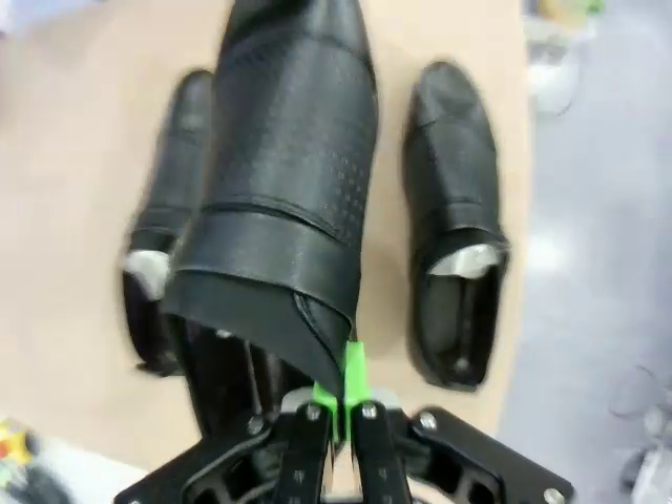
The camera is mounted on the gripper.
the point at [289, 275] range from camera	10.8 centimeters.
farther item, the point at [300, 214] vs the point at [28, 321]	The point at [28, 321].
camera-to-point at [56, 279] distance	36.9 centimeters.
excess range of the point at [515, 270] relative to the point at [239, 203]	22.7 centimeters.
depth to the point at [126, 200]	35.2 centimeters.
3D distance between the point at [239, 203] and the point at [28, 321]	46.9 centimeters.
